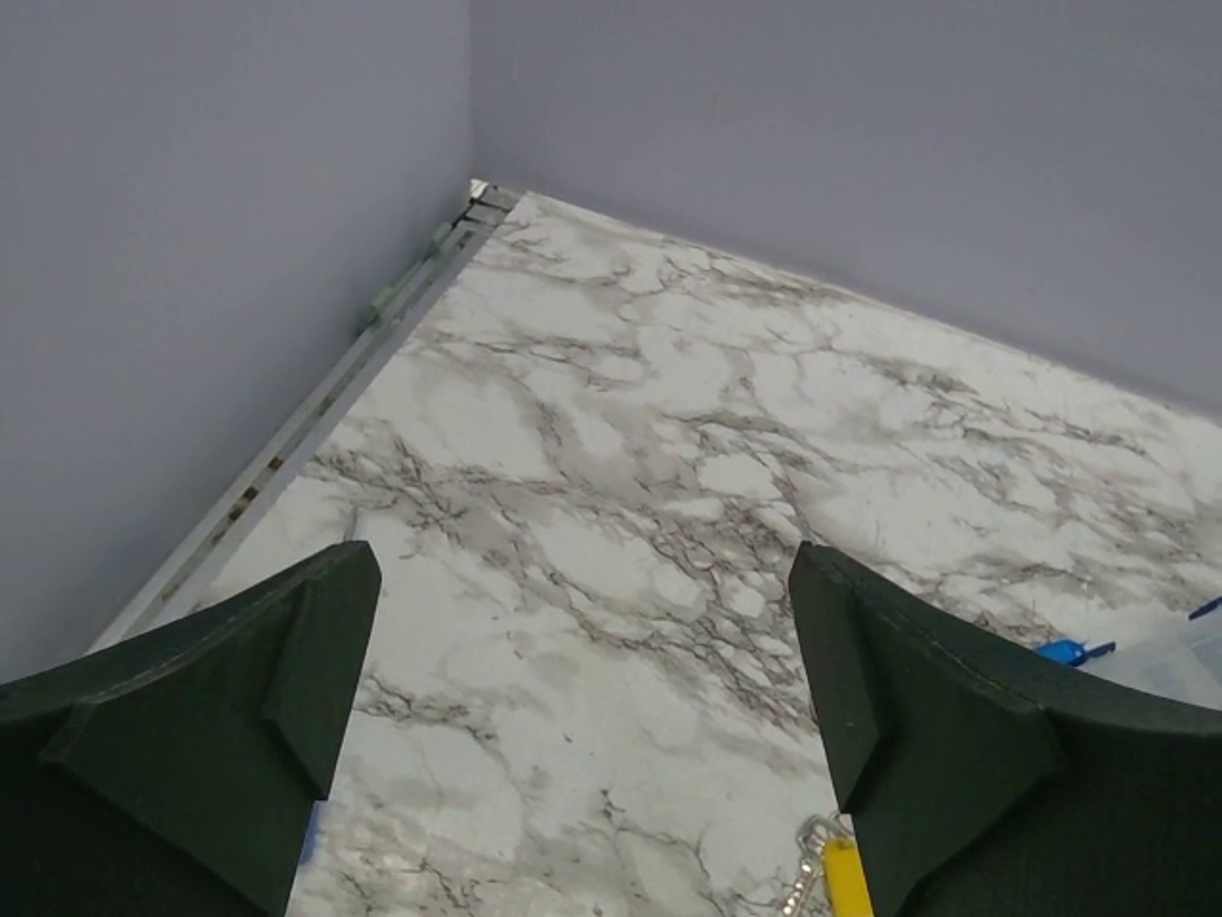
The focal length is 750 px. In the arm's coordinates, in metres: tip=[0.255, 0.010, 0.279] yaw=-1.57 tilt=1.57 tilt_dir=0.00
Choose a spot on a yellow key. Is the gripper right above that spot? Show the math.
Yellow key: pixel (842, 860)
Where the gripper would land: (518, 864)
Offset right in the picture ≈ 0.161 m
Offset up in the picture ≈ 0.006 m
Picture right, in the arm's axes = (cos(yaw), sin(yaw)) = (cos(-1.57), sin(-1.57)) = (0.001, -1.000)
Picture up, in the arm's axes = (-sin(yaw), cos(yaw)) = (1.000, 0.001)
Move = offset right · picture right + offset up · picture up = 0.161 · (0.001, -1.000) + 0.006 · (1.000, 0.001) = (0.006, -0.161) m
New position = tip + move = (0.255, 0.010) + (0.006, -0.161) = (0.261, -0.151) m
Distance to move = √(0.006² + (-0.161)²) = 0.161 m
Lined up (within 0.02 m)? 0.161 ≥ 0.02, so no
